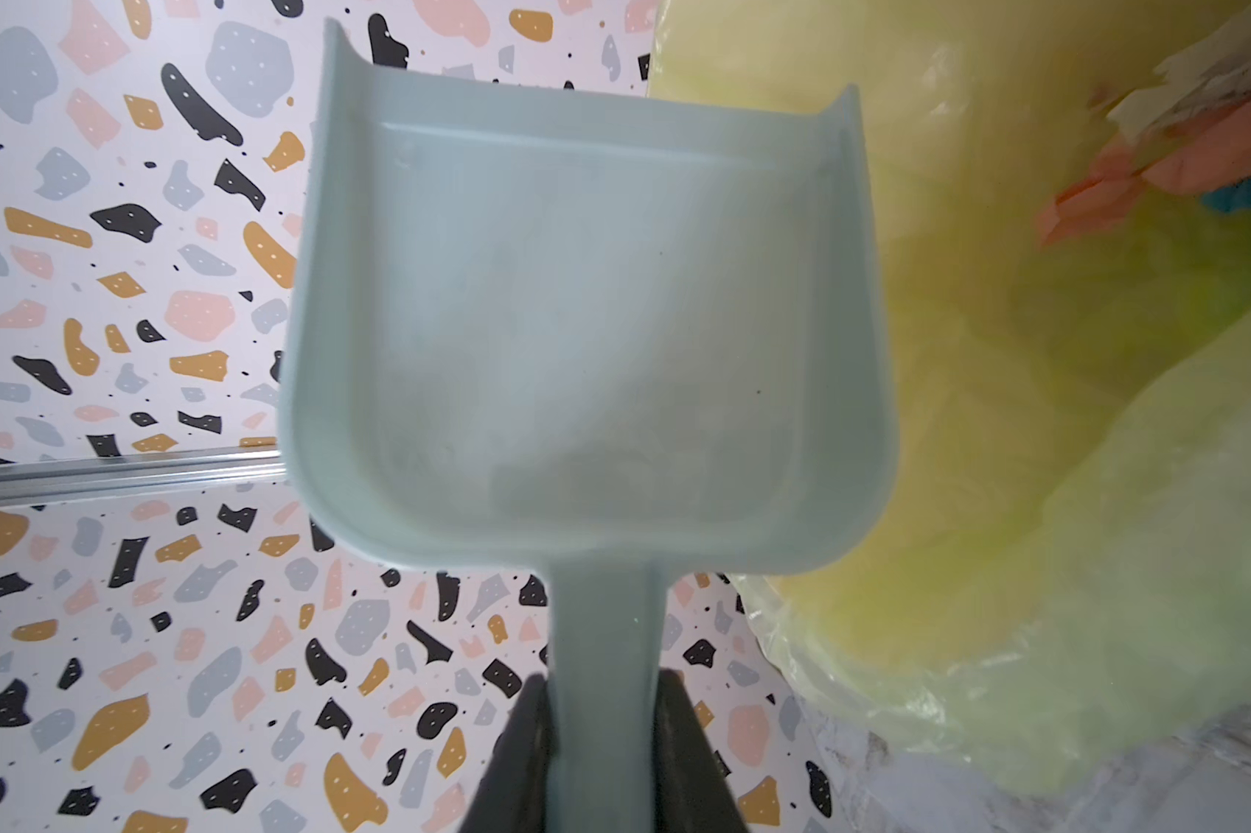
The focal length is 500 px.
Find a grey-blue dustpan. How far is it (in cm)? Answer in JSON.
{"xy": [588, 324], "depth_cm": 12.0}
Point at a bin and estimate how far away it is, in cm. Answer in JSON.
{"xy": [1152, 172], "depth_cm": 23.5}
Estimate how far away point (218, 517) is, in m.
0.595
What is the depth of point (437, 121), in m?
0.122
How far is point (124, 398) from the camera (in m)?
0.524
